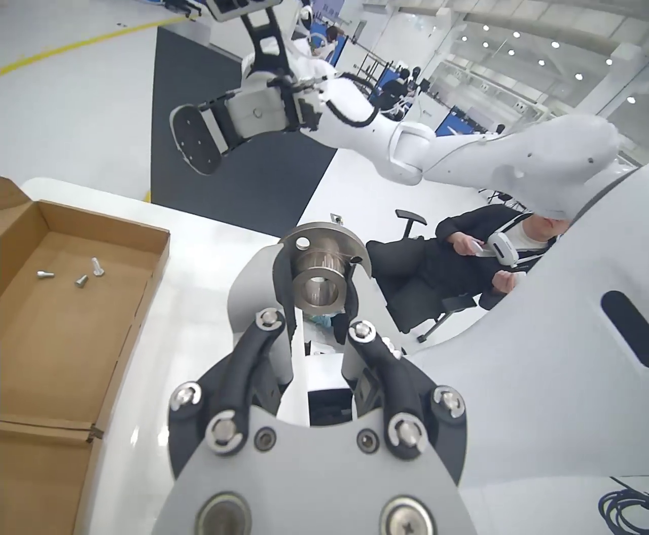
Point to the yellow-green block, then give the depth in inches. I can't see the yellow-green block here.
Which is the far one, point (201, 347) or point (380, 413)? point (201, 347)
what is distance between the open cardboard box @ (77, 329) and point (60, 357)
No need to be exact. 2 inches
Locate a flanged metal sleeve with one point. (320, 244)
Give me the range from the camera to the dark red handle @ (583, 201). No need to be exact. I can't answer that: there isn't a dark red handle in the photo.
